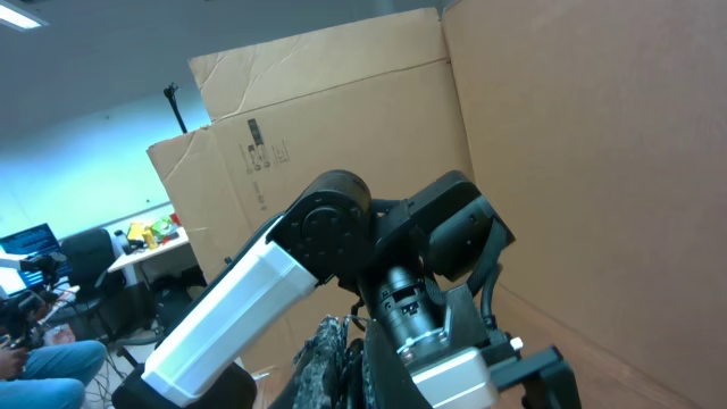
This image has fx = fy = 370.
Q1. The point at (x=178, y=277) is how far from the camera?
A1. About 382.2 centimeters

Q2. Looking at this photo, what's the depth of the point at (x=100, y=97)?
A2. About 339.2 centimeters

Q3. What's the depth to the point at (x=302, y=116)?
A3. About 94.4 centimeters

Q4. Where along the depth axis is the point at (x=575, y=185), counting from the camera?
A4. About 68.4 centimeters

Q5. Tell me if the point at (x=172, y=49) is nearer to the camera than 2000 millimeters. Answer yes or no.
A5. No

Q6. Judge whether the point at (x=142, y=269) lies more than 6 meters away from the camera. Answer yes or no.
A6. No

